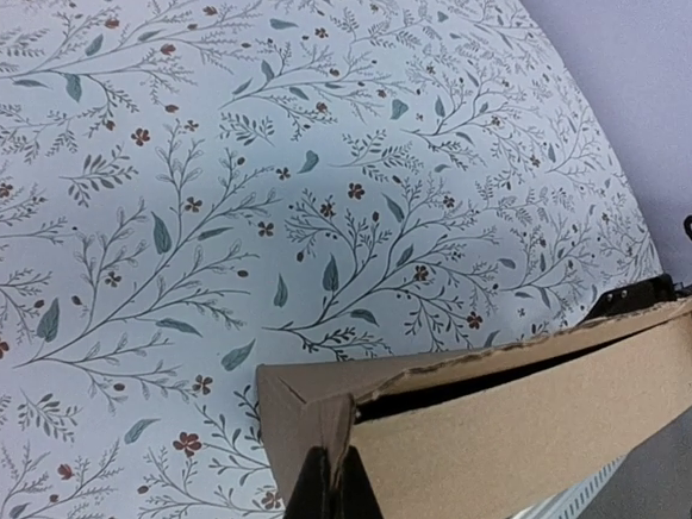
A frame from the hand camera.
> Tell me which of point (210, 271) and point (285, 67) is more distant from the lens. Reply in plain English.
Point (285, 67) is deeper.
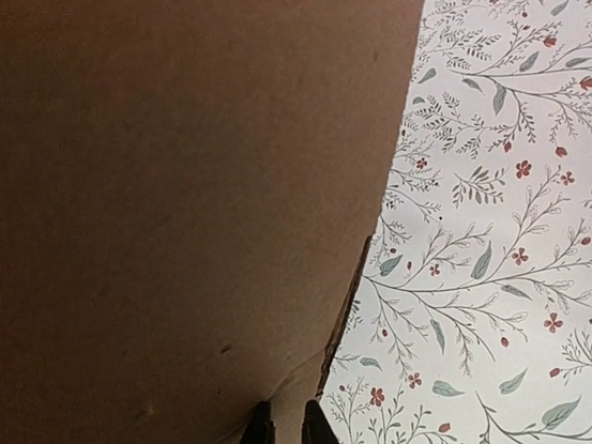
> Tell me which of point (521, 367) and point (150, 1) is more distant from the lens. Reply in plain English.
Point (521, 367) is deeper.
